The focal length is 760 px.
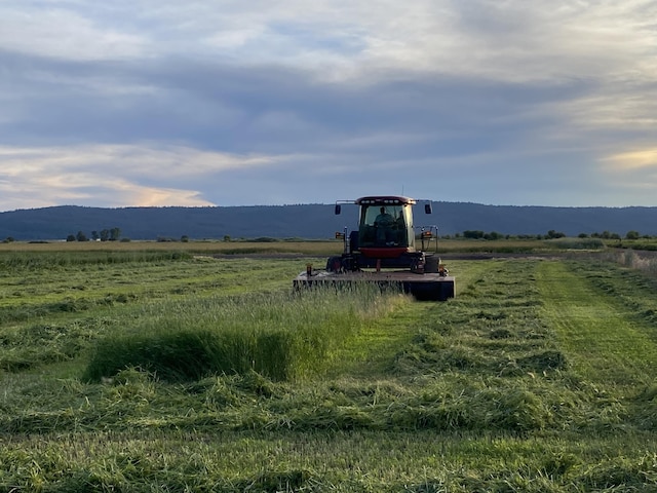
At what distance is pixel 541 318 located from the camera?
15.5 meters

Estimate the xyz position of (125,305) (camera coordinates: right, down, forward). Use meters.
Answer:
(-5.49, 1.60, 20.67)

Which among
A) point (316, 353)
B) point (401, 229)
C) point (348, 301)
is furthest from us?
point (401, 229)

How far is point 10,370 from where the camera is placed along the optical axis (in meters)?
11.3

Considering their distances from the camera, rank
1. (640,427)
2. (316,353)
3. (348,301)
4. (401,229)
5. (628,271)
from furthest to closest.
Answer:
(628,271), (401,229), (348,301), (316,353), (640,427)

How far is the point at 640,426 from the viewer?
7184 mm

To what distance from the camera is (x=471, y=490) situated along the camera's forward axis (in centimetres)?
539

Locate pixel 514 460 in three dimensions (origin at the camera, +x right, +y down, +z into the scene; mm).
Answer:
(1495, 1717, 6129)

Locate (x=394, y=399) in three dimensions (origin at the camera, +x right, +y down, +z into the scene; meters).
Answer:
(0.70, 1.62, 8.11)

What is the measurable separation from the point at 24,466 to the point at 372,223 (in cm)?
1742

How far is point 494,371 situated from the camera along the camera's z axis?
982 cm

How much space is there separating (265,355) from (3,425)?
11.1 feet

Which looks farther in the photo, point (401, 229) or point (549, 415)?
point (401, 229)

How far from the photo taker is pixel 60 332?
46.9 ft

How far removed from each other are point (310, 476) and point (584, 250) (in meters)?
65.3

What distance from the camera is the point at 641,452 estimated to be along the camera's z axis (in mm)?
6277

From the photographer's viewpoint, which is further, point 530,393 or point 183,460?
point 530,393

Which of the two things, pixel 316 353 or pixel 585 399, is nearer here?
pixel 585 399

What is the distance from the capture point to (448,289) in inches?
782

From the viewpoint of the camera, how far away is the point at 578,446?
6566 millimetres

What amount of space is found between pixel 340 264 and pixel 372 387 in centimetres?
1351

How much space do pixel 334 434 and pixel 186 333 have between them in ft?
12.3

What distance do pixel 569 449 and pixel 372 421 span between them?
1.87m
